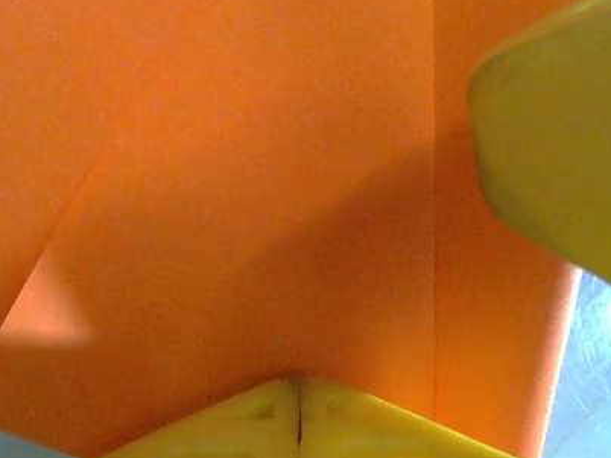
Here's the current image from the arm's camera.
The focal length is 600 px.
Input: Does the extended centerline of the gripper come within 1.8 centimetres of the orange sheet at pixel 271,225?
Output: No.
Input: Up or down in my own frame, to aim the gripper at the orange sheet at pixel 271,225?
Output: Up.
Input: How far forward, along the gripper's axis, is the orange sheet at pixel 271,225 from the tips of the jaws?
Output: Around 0.5 centimetres.
